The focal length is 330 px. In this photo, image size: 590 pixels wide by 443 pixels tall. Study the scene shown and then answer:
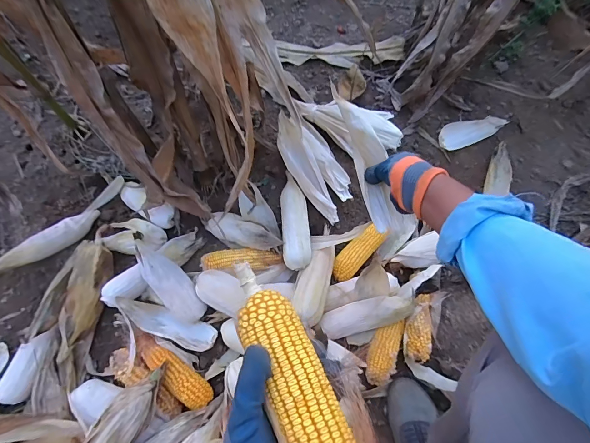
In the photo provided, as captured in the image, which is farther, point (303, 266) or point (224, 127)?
point (303, 266)

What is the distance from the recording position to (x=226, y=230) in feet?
2.311

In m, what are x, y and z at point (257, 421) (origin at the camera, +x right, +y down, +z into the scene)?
(-0.031, 0.169, 0.277)

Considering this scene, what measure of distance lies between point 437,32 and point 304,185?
421 mm

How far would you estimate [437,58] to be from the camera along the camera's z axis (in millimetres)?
717

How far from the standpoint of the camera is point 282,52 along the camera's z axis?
95.4 centimetres

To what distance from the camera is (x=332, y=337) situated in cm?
65.6

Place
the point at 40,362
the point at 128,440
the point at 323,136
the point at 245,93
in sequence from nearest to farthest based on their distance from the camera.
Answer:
the point at 245,93, the point at 128,440, the point at 40,362, the point at 323,136

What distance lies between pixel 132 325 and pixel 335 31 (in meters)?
0.981

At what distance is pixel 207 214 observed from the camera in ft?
1.967

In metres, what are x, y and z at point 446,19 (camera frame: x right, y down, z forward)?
(0.306, -0.410, 0.664)

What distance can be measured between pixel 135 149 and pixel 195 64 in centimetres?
23.9

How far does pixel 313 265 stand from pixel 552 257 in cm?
44.8

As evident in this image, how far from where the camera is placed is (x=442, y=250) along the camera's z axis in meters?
0.357

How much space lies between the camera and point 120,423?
21.22 inches

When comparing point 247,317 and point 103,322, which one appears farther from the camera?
point 103,322

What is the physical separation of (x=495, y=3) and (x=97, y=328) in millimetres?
985

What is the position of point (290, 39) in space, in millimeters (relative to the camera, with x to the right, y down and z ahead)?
(-13, -560, 1008)

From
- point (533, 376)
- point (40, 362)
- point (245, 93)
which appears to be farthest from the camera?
point (40, 362)

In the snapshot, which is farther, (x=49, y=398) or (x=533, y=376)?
(x=49, y=398)

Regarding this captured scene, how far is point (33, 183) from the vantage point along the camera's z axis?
774 millimetres

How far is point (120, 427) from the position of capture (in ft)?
1.765

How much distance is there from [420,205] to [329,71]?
66.3 cm
